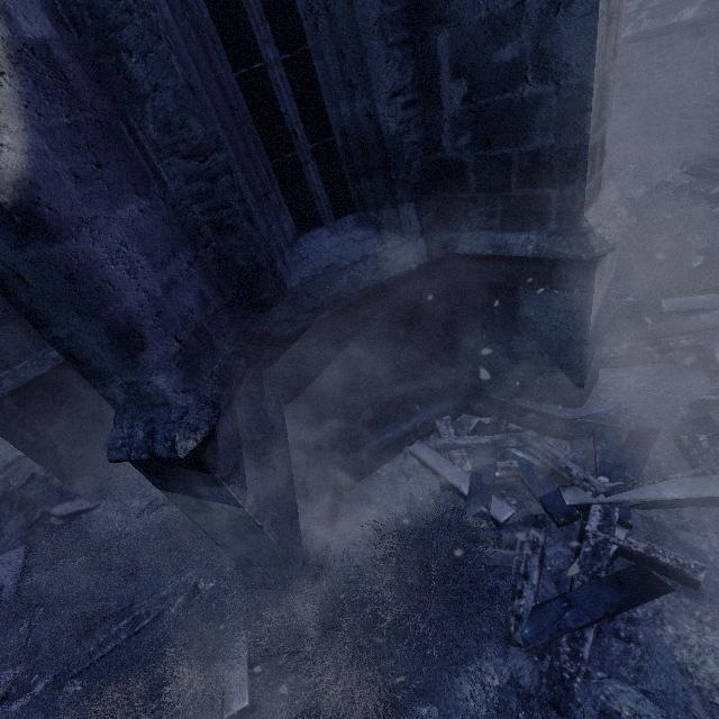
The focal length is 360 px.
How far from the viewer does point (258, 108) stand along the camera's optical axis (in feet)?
9.57

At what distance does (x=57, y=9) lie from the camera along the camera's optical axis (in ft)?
6.43

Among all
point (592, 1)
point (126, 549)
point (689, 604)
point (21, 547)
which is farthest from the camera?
point (21, 547)

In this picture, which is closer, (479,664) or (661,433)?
(479,664)

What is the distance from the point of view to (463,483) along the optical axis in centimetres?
388

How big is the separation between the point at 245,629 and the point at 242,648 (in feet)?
0.48

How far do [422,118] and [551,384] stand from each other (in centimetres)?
284

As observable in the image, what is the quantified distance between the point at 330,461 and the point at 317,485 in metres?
0.32

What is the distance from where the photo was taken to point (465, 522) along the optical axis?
357 centimetres

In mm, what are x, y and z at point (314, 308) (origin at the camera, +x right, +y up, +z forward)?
(-410, 461, 3240)

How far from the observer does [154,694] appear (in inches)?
123

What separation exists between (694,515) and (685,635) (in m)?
1.05

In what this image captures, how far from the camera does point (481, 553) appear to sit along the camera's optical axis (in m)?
3.13

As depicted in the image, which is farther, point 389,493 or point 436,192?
point 389,493

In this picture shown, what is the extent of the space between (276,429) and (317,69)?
10.0ft

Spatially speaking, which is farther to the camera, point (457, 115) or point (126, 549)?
point (126, 549)

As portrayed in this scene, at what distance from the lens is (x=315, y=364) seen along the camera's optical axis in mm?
3496

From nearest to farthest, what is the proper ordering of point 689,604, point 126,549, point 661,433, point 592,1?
point 592,1
point 689,604
point 661,433
point 126,549

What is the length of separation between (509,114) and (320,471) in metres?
3.87

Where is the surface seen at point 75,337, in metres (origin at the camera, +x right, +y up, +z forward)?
(-1.64, 0.13, 2.07)

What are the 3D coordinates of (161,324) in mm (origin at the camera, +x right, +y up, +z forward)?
(-1298, 232, 2354)

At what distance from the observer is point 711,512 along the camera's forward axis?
10.4 ft

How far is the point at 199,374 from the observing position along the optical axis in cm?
261
